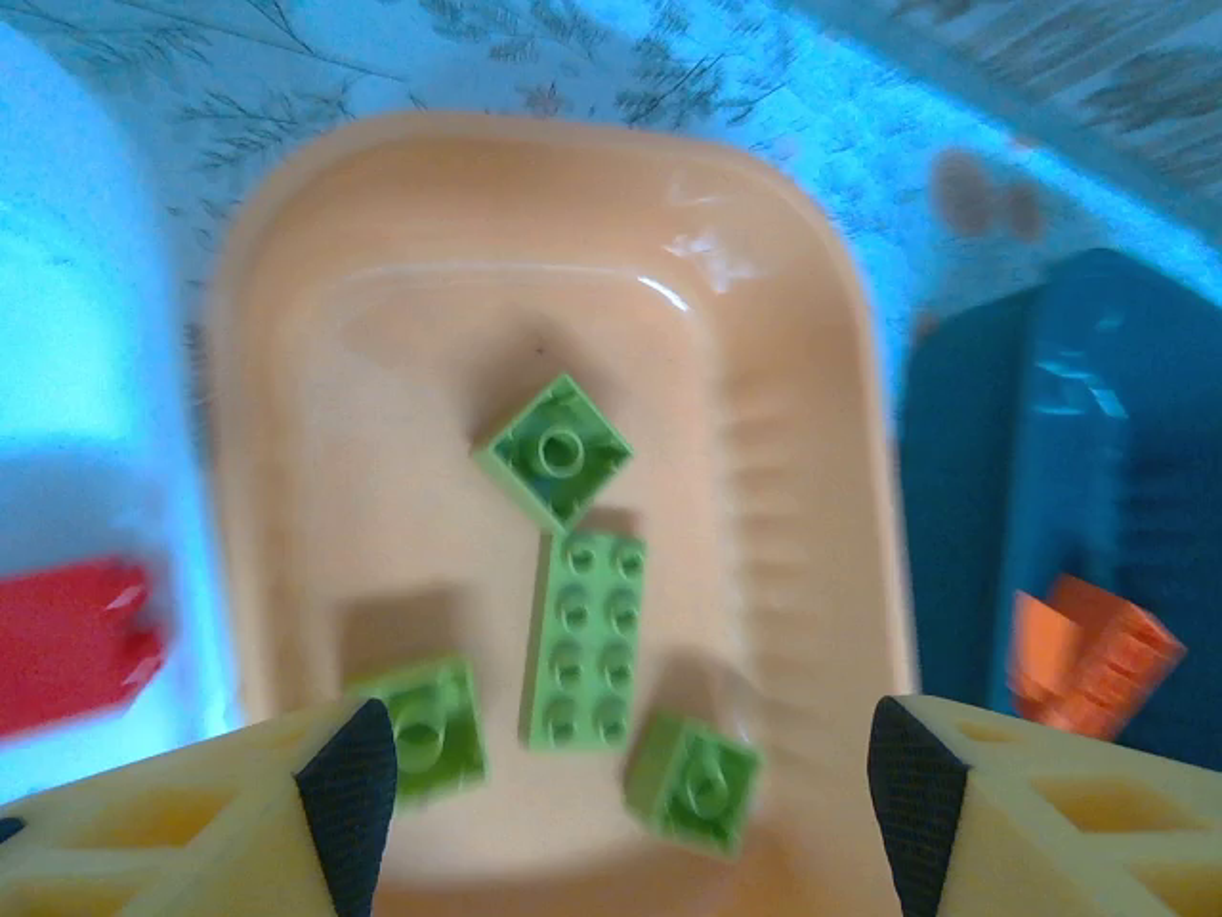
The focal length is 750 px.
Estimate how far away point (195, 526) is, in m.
0.18
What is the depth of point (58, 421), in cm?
17.4
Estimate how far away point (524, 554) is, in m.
0.22
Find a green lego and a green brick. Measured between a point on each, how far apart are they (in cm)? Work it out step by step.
Green lego: at (554, 457), depth ≈ 20.7 cm
Green brick: at (694, 774), depth ≈ 22.0 cm
Gap in the image plane ≈ 10.2 cm
Depth gap = 22.0 - 20.7 = 1.3 cm
Straight-line distance = √(gap in the image plane² + depth gap²) = √(10.2² + 1.3²) = 10.3 cm
